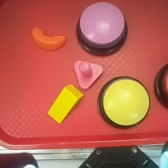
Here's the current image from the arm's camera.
How wide must the gripper open to fit around the small yellow plastic wedge block at pixel column 65, row 103, in mm? Answer: 31
how long is the thing, the small yellow plastic wedge block at pixel column 65, row 103
[mm] Answer: 63
Give the depth of the small yellow plastic wedge block at pixel column 65, row 103 relative to the camera. [mm] Answer: 262
